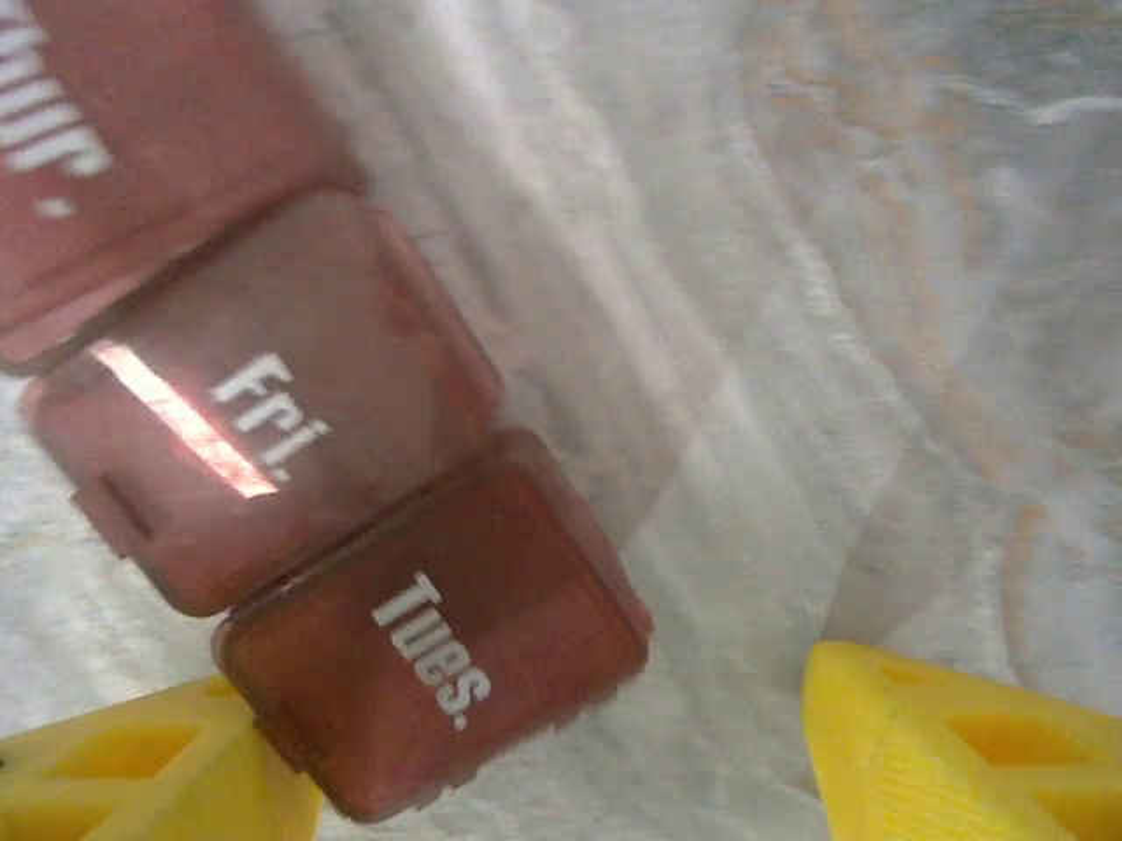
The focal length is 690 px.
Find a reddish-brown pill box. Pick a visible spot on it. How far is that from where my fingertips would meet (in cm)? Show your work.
Where the fingertips would meet: at (571, 680), depth ~ 9.3 cm
Reddish-brown pill box: at (461, 629), depth ~ 6.8 cm
Ahead = object depth - fingertip depth = 6.8 - 9.3 = -2.5 cm
Right of the fingertips ~ -1.1 cm
Down from the fingertips ~ -1.5 cm
Straight-line distance = sqrt(ahead**2 + right**2 + down**2) = sqrt((-2.5)**2 + (-1.1)**2 + (-1.5)**2) = 3.1 cm
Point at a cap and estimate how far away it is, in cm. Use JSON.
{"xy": [162, 121], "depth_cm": 5.7}
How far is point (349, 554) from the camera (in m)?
0.066
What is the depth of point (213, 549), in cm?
6.4
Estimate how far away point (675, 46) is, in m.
0.079
